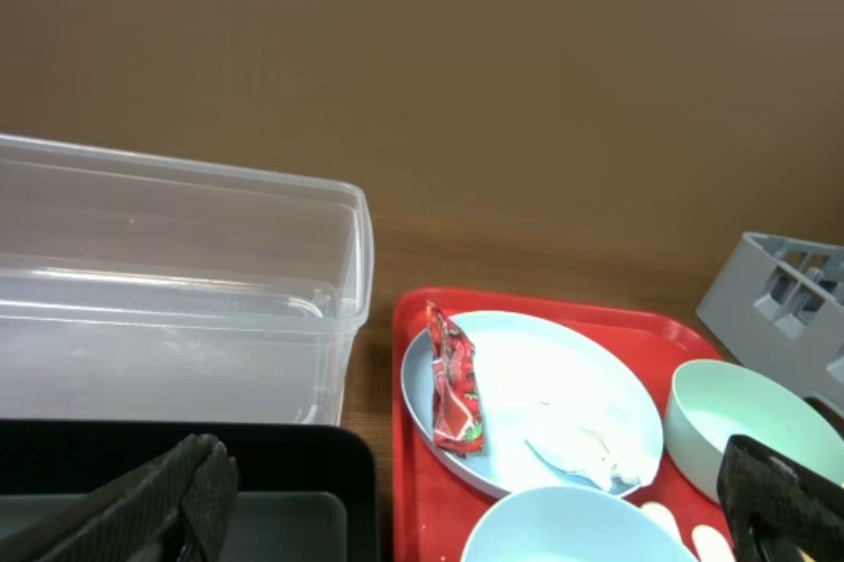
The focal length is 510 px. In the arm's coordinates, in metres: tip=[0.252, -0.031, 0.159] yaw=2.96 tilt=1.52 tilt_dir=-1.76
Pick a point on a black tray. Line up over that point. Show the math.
Black tray: at (289, 465)
Going straight down, the gripper lands: below the image
Error right in the image ~ -0.063 m
Error up in the image ~ 0.116 m
Image right, in the arm's axes = (cos(yaw), sin(yaw)) = (cos(2.96), sin(2.96)) = (-0.984, 0.181)
Image up, in the arm's axes = (-sin(yaw), cos(yaw)) = (-0.181, -0.984)
Move = error right * image right + error up * image up = -0.063 * (-0.984, 0.181) + 0.116 * (-0.181, -0.984) = (0.041, -0.126) m
Target = tip + move = (0.252, -0.031) + (0.041, -0.126) = (0.293, -0.157) m
Length of the move = sqrt(0.041**2 + (-0.126)**2) = 0.133 m
Lined up before the move (within 0.02 m)? 0.133 >= 0.02, so no
